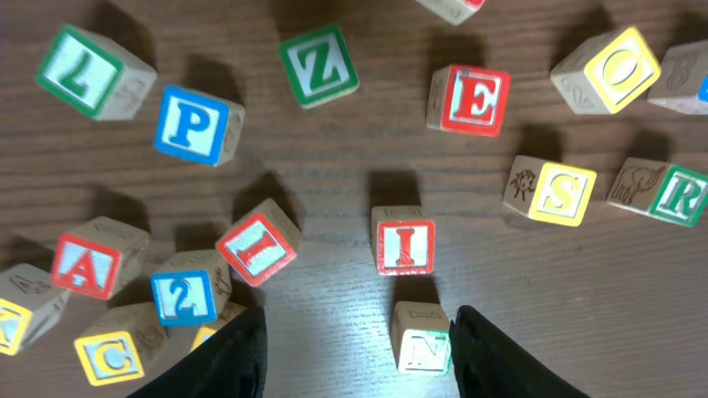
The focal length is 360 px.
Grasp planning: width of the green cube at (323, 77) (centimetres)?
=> 2.9 centimetres
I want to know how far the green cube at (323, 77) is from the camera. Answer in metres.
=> 0.164 metres
